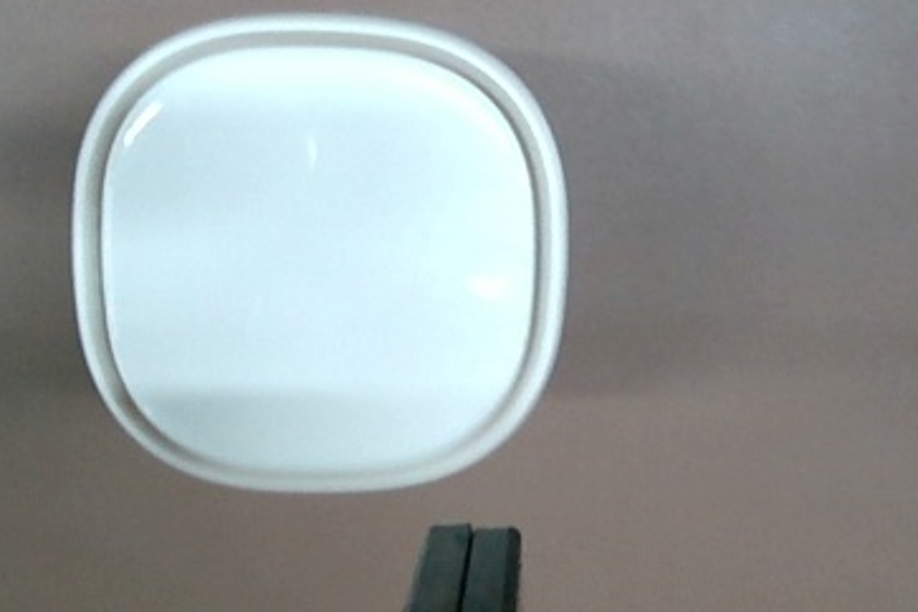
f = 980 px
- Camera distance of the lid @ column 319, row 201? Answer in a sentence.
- I'd estimate 0.26 m.
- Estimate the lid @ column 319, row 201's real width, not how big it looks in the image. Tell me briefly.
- Best guess: 0.13 m.
